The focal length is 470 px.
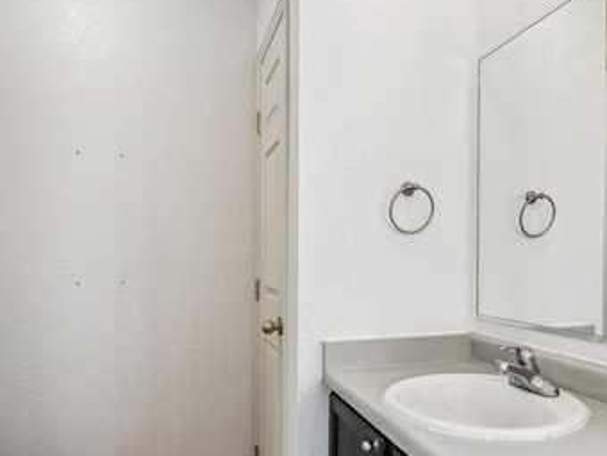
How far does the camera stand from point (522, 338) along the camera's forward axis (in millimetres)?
1345

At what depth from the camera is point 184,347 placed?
218 cm

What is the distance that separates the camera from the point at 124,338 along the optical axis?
6.96 ft

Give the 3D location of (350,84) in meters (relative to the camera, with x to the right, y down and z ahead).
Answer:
(0.16, -0.44, 1.53)

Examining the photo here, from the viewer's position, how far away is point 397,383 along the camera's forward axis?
3.97ft

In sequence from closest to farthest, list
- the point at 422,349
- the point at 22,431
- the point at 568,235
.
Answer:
the point at 568,235, the point at 422,349, the point at 22,431

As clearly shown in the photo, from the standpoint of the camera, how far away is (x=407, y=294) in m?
1.53

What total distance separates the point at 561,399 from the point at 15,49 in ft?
7.62

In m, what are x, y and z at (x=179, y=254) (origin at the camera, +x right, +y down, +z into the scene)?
(-0.54, 0.13, 2.21)

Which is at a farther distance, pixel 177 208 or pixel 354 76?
pixel 177 208

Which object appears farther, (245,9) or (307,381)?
(245,9)

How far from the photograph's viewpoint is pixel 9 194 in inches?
81.1

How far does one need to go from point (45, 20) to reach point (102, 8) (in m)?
0.23

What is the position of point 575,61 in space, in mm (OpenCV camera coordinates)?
(745, -449, 1254)

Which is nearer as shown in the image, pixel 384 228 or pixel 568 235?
pixel 568 235

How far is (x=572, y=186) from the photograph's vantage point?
1.25 meters

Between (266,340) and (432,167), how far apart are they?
962mm

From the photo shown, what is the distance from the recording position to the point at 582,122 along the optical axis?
1.23m

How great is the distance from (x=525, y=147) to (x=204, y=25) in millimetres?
1593

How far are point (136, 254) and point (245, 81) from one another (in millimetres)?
943

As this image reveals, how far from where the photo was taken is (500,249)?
1472mm

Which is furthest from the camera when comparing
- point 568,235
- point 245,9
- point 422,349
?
point 245,9

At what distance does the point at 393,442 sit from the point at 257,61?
1.86 meters
